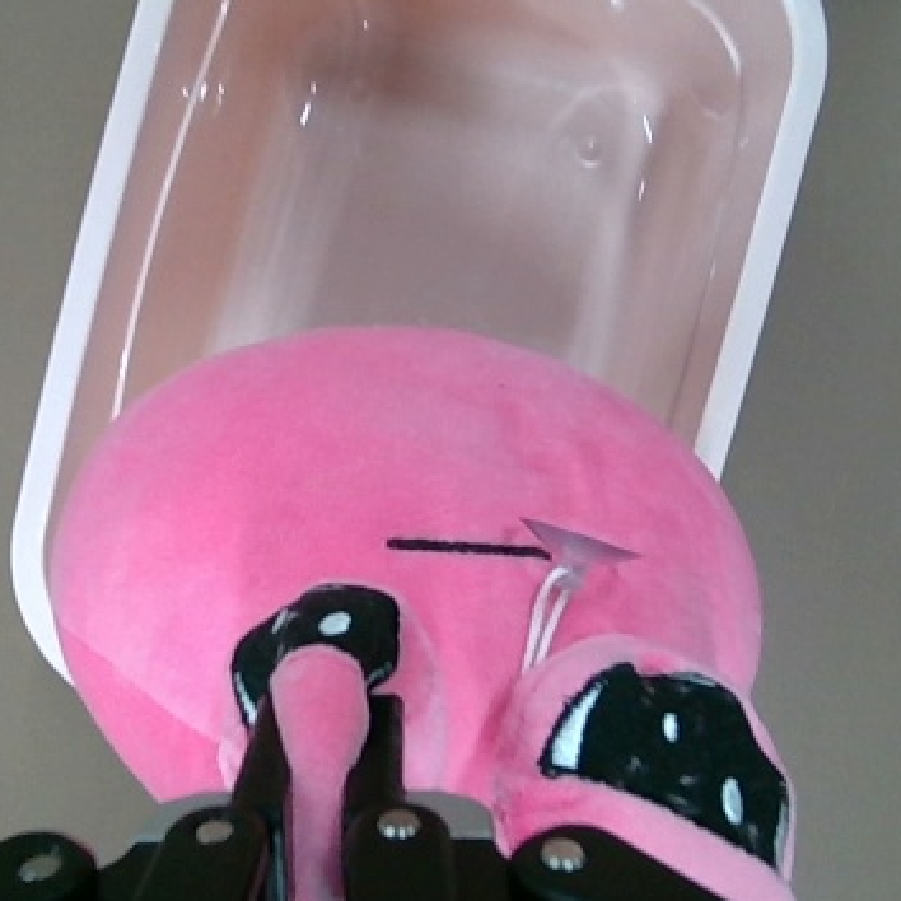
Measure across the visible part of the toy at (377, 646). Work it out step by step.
Actual size ≈ 16.0 cm
Edges: (72, 675), (759, 611)
Size in the image = sqrt((759 - 72)^2 + (675 - 611)^2) = 690 px
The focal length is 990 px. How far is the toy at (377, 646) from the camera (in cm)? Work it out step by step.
Depth = focal length * actual size / size in the image = 990 * 16.0 / 690 = 23.0 cm
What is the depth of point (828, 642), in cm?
47.3
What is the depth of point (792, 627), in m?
0.474
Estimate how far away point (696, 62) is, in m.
0.412
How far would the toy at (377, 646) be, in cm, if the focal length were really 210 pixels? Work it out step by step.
Depth = focal length * actual size / size in the image = 210 * 16.0 / 690 = 4.9 cm
